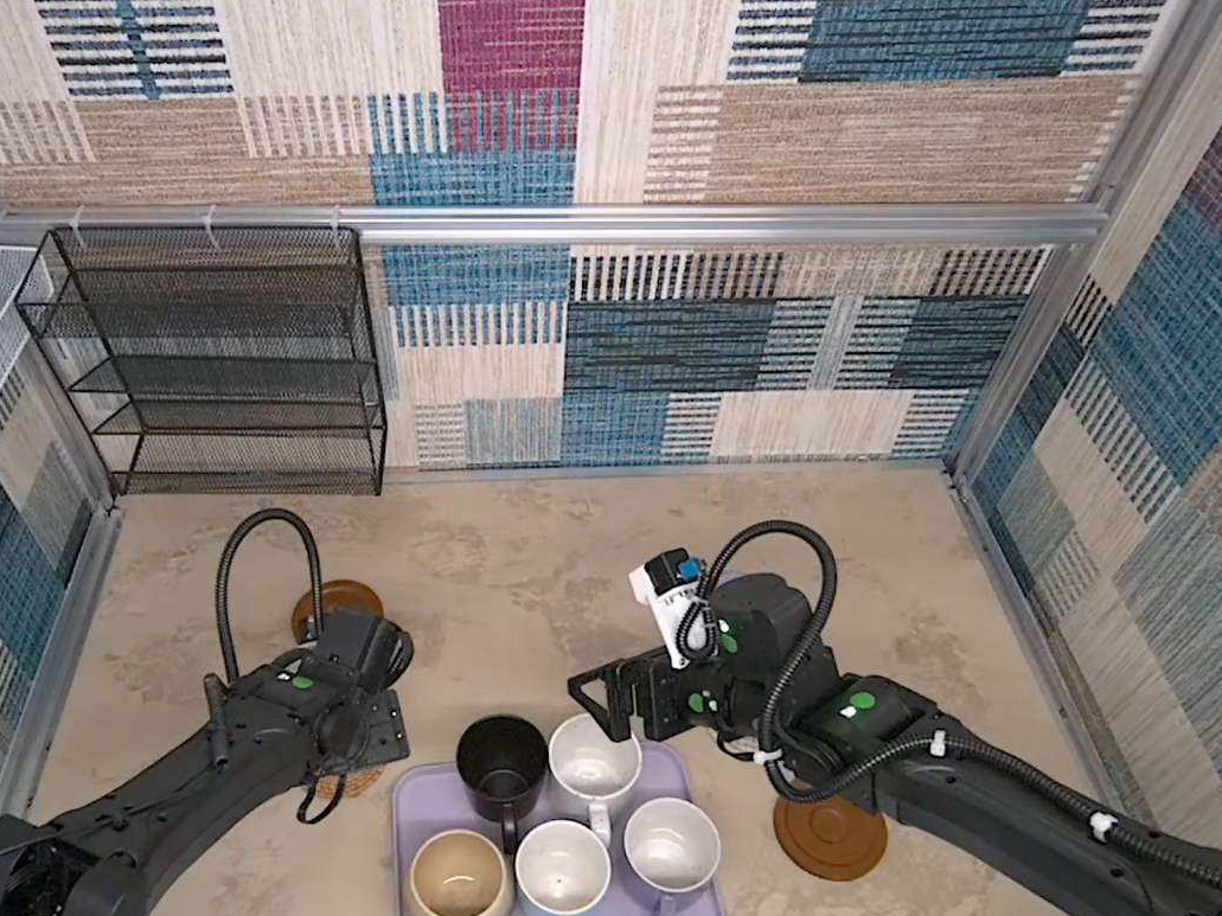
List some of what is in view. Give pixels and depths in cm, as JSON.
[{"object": "black mug", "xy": [503, 767], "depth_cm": 93.1}, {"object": "lilac plastic tray", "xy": [578, 860], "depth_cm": 80.7}, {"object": "black wire mesh shelf", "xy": [197, 359], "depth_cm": 112.1}, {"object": "beige mug", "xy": [459, 881], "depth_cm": 86.9}, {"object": "white mug blue handle", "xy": [563, 871], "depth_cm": 86.8}, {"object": "white mug lilac handle", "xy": [671, 846], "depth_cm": 88.1}]
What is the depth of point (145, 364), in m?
1.120
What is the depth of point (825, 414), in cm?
120.7
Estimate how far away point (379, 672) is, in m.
0.736
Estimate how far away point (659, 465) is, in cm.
126.6
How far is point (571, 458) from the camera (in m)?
1.256
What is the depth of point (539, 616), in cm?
107.4
